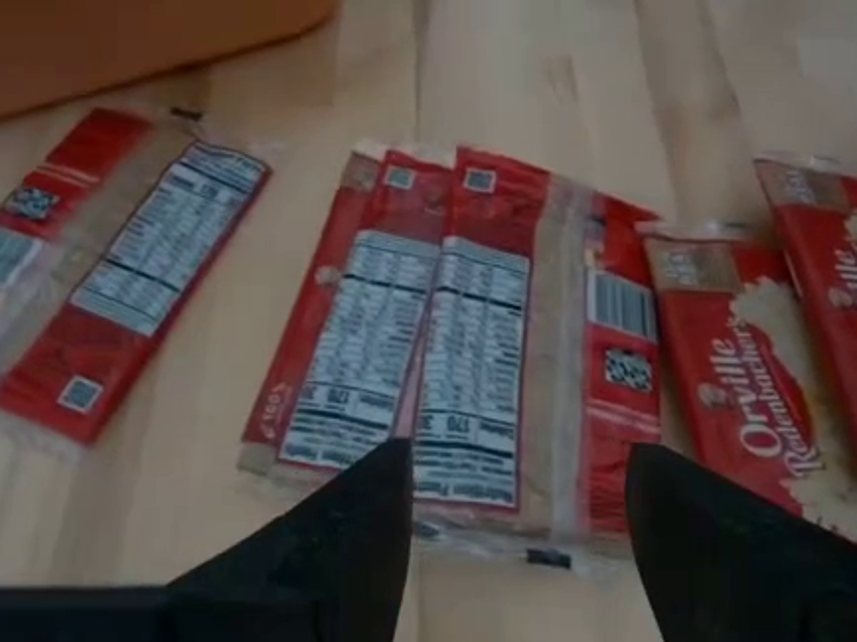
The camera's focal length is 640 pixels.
the popcorn bag located at column 34, row 328 offset left or right:
Left: 19.8 cm.
the popcorn bag located at column 34, row 328 camera distance:
27.2 cm.
